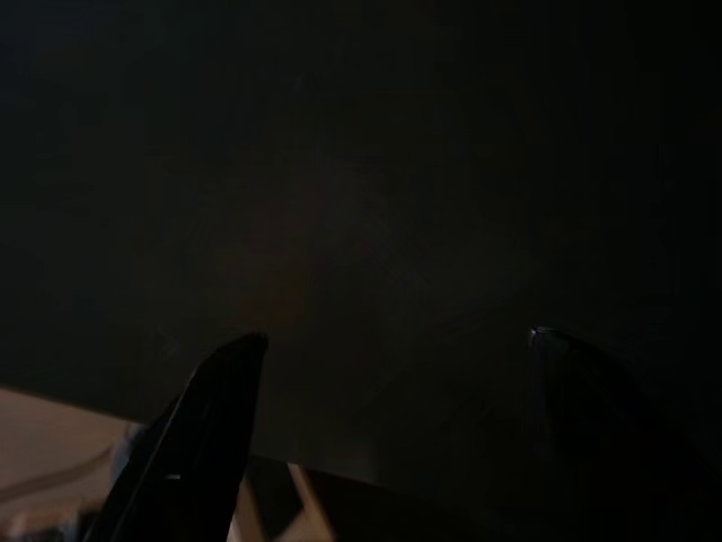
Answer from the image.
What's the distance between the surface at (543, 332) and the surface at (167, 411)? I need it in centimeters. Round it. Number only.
8
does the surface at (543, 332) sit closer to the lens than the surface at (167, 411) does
No
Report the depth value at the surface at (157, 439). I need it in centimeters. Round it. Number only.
7
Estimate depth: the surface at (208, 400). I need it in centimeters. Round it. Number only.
8
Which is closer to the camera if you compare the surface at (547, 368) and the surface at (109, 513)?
surface at (109, 513)
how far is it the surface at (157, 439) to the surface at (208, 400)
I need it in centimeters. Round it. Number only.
1
